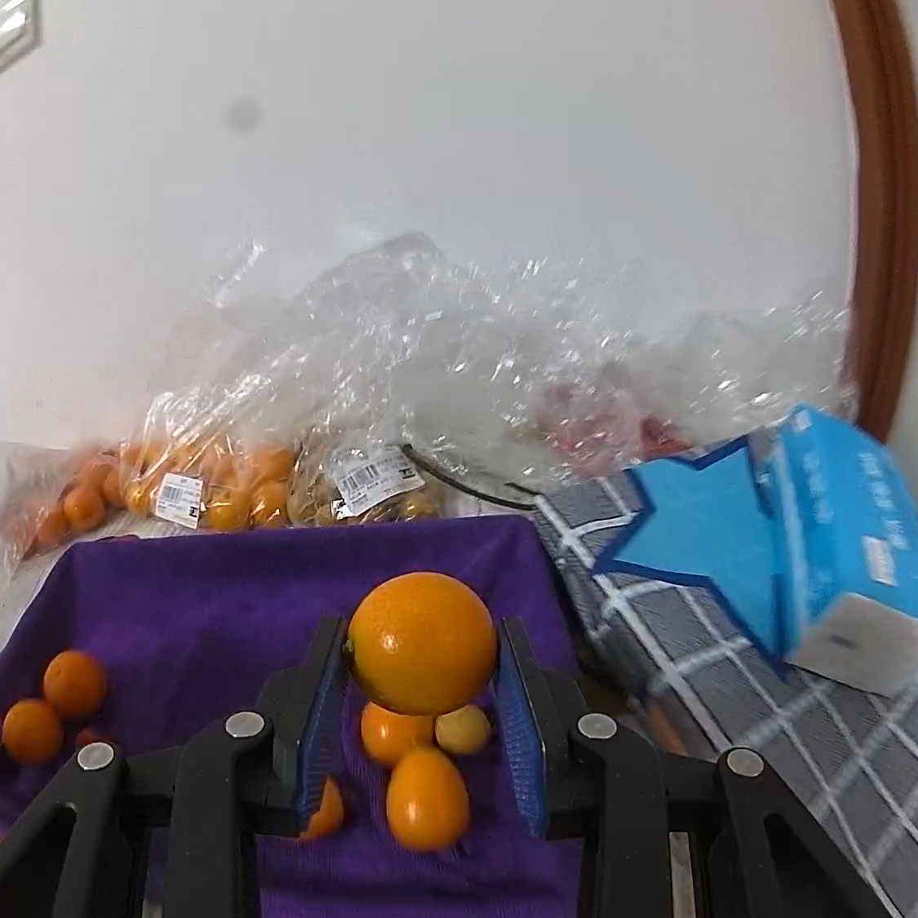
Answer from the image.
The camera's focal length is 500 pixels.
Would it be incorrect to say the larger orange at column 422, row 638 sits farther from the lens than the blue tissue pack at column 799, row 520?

Yes

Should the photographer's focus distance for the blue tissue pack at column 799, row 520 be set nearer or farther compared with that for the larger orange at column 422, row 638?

Farther

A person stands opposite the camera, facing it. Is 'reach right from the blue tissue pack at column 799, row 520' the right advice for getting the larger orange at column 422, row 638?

Yes

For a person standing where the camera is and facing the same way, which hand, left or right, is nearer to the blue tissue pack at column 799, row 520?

Right

